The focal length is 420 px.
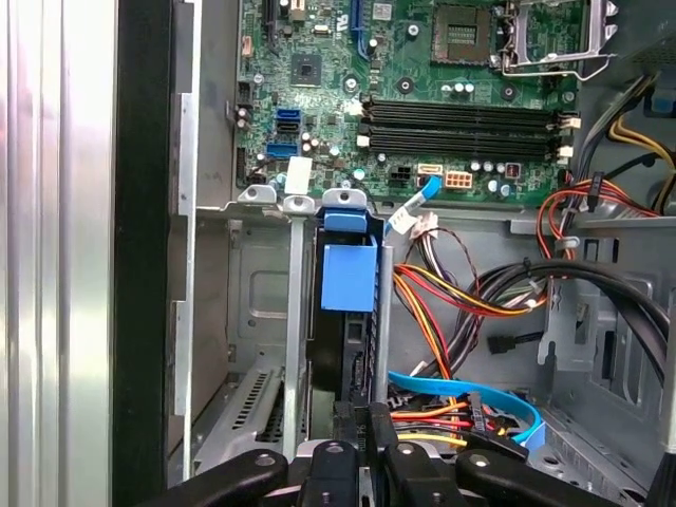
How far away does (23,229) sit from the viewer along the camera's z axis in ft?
1.049

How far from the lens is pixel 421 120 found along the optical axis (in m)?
0.294

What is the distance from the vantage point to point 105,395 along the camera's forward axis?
33.0cm

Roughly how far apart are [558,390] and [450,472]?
0.847 feet

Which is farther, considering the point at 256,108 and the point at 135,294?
the point at 256,108

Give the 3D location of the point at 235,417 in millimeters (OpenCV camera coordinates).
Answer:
(-57, 87, 229)

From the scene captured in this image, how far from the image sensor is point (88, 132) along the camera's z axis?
1.037 feet

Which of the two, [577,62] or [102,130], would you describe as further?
[102,130]

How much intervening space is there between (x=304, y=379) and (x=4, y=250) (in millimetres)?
289

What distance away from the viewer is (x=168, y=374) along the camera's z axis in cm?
15.4

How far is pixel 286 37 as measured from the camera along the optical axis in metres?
0.294

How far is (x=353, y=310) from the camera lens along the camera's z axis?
16.7 centimetres

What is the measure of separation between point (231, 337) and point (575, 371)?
0.242 metres

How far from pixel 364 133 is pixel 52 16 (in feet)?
0.832

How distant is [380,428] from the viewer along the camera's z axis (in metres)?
0.125

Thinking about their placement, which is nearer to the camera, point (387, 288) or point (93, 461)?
point (387, 288)

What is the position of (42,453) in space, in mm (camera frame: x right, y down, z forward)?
(-237, 156, 331)
